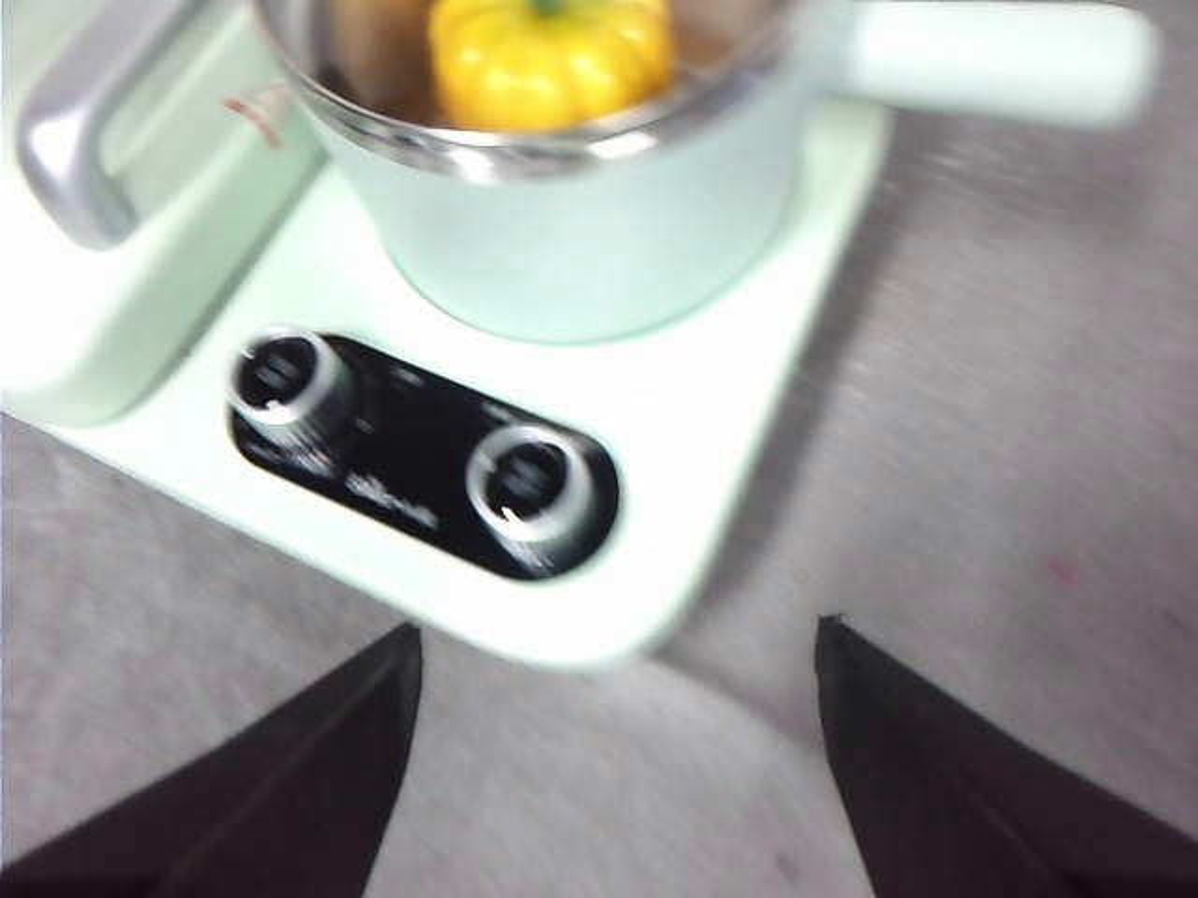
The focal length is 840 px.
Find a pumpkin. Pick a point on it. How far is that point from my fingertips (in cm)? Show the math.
Where the fingertips would meet: pixel (620, 648), depth ≈ 12.3 cm
Pumpkin: pixel (547, 57), depth ≈ 25.8 cm
Forward = object depth - fingertip depth = 25.8 - 12.3 = 13.5 cm
Right of the fingertips ≈ -2.1 cm
Down from the fingertips ≈ -14.8 cm
Total distance = √(forward² + right² + down²) = √(13.5² + (-2.1)² + (-14.8)²) = 20.1 cm
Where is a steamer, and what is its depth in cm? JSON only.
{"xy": [583, 232], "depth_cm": 22.2}
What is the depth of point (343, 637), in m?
0.30
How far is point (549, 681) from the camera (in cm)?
28.7
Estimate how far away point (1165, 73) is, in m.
0.37
